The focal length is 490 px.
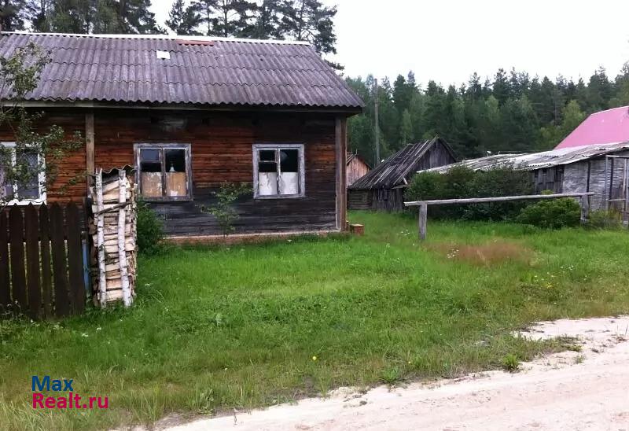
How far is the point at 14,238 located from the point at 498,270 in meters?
7.15

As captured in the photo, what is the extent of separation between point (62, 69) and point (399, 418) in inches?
488

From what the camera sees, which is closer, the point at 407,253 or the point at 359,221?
the point at 407,253

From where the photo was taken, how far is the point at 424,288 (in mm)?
7176

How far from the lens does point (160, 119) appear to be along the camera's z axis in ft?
39.5

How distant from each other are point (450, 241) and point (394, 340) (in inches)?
281

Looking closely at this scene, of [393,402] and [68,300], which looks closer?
[393,402]

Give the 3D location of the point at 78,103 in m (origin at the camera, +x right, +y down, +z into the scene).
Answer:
(-5.38, -2.55, 11.06)

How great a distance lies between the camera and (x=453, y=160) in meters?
37.2

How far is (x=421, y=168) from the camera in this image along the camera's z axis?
3450 cm

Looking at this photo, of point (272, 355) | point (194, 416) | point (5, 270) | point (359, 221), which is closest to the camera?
point (194, 416)

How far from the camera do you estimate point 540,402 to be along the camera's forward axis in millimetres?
3863

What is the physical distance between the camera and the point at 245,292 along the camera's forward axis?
23.1 ft

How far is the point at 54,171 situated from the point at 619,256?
10.2 m

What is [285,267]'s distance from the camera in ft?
28.7

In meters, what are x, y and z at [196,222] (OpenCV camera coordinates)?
(-3.00, 0.19, 12.41)

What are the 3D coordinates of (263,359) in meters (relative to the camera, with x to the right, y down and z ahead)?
(-0.51, 1.43, 4.84)

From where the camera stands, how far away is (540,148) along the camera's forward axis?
5697 cm

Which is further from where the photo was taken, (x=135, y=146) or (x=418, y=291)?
(x=135, y=146)

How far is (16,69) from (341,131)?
8501mm

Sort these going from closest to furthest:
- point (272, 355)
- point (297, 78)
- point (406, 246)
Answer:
1. point (272, 355)
2. point (406, 246)
3. point (297, 78)

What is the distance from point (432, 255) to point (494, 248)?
136 cm

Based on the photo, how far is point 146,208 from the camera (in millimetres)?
10180
